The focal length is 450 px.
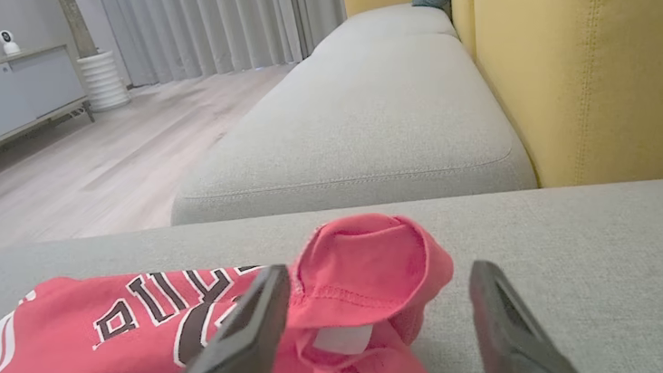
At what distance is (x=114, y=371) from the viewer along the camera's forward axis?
0.783ft

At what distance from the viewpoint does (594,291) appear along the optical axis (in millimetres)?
271

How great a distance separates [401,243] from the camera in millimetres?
187

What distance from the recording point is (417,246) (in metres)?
0.18

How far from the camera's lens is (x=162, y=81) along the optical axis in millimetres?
4183

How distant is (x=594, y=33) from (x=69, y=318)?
0.56 metres

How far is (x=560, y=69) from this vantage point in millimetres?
538

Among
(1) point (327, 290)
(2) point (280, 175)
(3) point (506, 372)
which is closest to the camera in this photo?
(3) point (506, 372)

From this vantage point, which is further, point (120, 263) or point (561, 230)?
point (120, 263)

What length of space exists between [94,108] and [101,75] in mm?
235

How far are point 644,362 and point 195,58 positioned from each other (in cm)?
420.7

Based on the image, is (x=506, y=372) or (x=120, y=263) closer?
(x=506, y=372)

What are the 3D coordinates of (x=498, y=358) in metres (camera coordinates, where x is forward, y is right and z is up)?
(0.080, 0.032, -0.033)

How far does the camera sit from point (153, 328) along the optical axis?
9.83 inches

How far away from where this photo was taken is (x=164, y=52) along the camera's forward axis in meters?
4.07

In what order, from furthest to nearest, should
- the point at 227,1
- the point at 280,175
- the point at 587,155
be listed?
the point at 227,1
the point at 280,175
the point at 587,155

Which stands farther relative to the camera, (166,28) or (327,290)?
(166,28)

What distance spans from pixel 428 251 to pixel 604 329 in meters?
0.15

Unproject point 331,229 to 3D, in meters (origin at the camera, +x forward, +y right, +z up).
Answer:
(0.191, 0.000, -0.019)

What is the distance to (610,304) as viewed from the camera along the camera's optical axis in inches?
10.15

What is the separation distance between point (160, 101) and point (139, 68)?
3.216 ft

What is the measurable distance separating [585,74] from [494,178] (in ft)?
0.57

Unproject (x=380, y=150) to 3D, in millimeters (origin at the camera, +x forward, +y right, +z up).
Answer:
(669, 74, 52)
